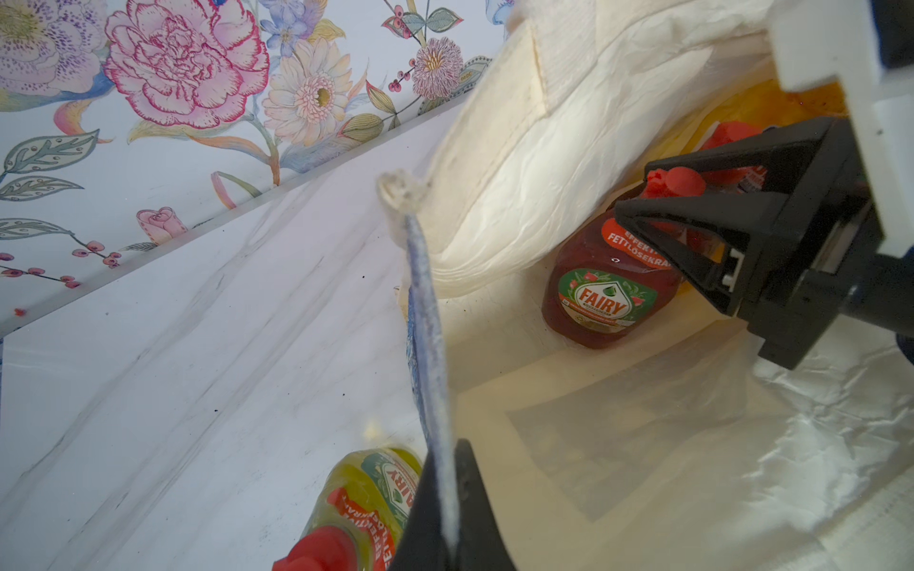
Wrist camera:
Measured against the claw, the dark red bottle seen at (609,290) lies right.
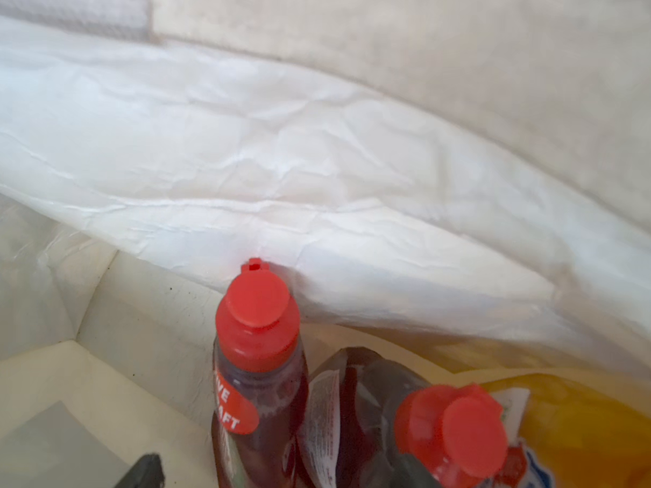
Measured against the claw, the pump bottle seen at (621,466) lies right.
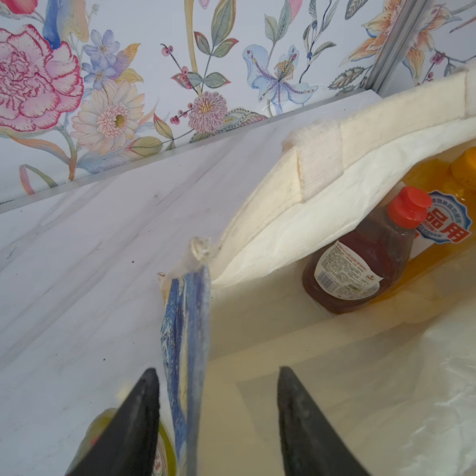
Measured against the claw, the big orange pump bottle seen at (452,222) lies right.
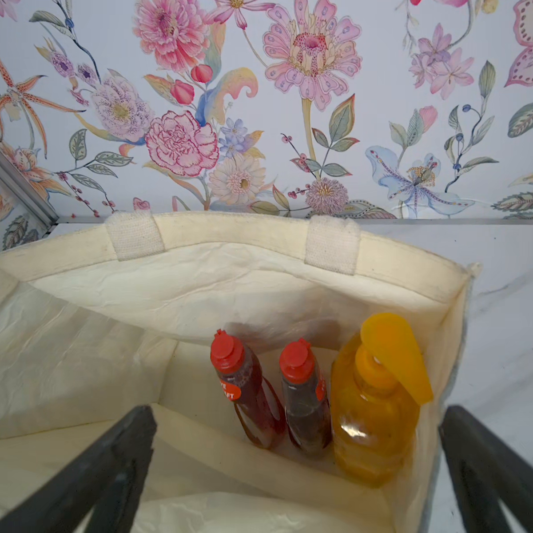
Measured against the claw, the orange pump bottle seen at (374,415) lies right.
